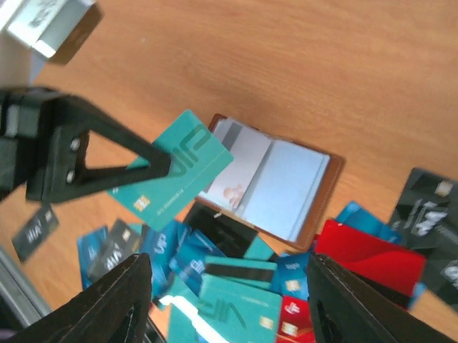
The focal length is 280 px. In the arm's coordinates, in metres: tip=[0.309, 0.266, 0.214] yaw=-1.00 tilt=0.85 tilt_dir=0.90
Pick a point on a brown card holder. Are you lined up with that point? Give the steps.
Brown card holder: at (301, 244)
Going straight down, the gripper lands at: (300, 269)
Gap right in the picture ≈ 0.003 m
Gap up in the picture ≈ 0.023 m
Picture right, in the arm's axes = (cos(yaw), sin(yaw)) = (cos(-1.00), sin(-1.00)) = (0.540, -0.841)
Picture up, in the arm's axes = (-sin(yaw), cos(yaw)) = (0.841, 0.540)
Move = gap right * picture right + gap up * picture up = 0.003 * (0.540, -0.841) + 0.023 * (0.841, 0.540) = (0.021, 0.010) m
Target = tip + move = (0.309, 0.266) + (0.021, 0.010) = (0.330, 0.276) m
Length of the move = sqrt(0.021^2 + 0.010^2) = 0.023 m
Lined up (within 0.02 m)? 0.023 >= 0.02, so no
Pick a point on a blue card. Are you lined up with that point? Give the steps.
Blue card: at (353, 216)
Going straight down, the gripper lands at: (300, 269)
Gap right in the picture ≈ 0.054 m
Gap up in the picture ≈ 0.049 m
Picture right, in the arm's axes = (cos(yaw), sin(yaw)) = (cos(-1.00), sin(-1.00)) = (0.540, -0.841)
Picture up, in the arm's axes = (-sin(yaw), cos(yaw)) = (0.841, 0.540)
Move = gap right * picture right + gap up * picture up = 0.054 * (0.540, -0.841) + 0.049 * (0.841, 0.540) = (0.070, -0.019) m
Target = tip + move = (0.309, 0.266) + (0.070, -0.019) = (0.379, 0.247) m
Length of the move = sqrt(0.070^2 + (-0.019)^2) = 0.073 m
Lined up (within 0.02 m)? 0.073 >= 0.02, so no
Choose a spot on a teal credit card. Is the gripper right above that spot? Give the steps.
Teal credit card: at (201, 157)
Going straight down, the gripper lands at: (300, 269)
Gap right in the picture ≈ -0.054 m
Gap up in the picture ≈ 0.080 m
Picture right, in the arm's axes = (cos(yaw), sin(yaw)) = (cos(-1.00), sin(-1.00)) = (0.540, -0.841)
Picture up, in the arm's axes = (-sin(yaw), cos(yaw)) = (0.841, 0.540)
Move = gap right * picture right + gap up * picture up = -0.054 * (0.540, -0.841) + 0.080 * (0.841, 0.540) = (0.038, 0.089) m
Target = tip + move = (0.309, 0.266) + (0.038, 0.089) = (0.347, 0.355) m
Length of the move = sqrt(0.038^2 + 0.089^2) = 0.097 m
Lined up (within 0.02 m)? 0.097 >= 0.02, so no
